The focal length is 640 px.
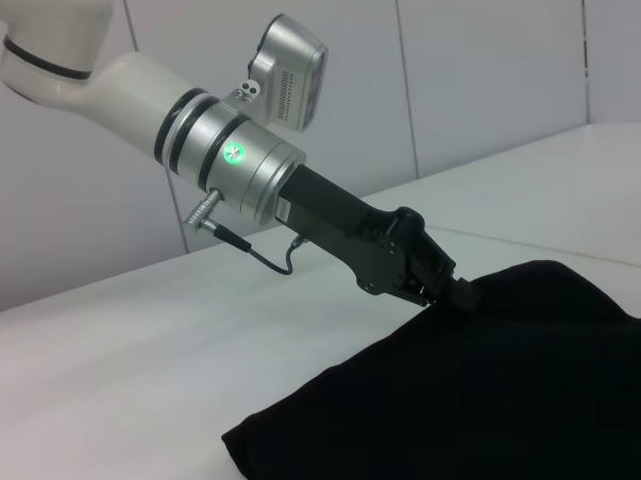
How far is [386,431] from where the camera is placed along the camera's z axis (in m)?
0.360

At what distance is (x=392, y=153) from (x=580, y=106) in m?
0.423

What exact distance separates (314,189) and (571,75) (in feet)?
3.044

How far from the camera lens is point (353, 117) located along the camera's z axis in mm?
998

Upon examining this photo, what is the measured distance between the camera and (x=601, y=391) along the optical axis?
0.355m

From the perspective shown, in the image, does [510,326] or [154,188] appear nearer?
[510,326]

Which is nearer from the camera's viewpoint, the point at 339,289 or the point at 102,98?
the point at 102,98

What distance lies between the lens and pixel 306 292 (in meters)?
0.626

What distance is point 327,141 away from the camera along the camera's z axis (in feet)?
3.238

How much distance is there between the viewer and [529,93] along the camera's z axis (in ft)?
3.776

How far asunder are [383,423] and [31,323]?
464mm

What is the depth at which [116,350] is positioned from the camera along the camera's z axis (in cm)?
57.2

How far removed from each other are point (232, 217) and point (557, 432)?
0.670 metres

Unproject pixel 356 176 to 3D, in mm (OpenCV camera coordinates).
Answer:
(58, -101, 1023)

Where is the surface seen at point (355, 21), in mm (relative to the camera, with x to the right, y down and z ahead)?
(53, -327, 968)

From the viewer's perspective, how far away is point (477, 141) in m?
1.120

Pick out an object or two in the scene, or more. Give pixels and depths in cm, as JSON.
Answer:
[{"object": "shirt", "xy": [494, 401], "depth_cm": 36.5}]

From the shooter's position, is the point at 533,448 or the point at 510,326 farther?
the point at 510,326
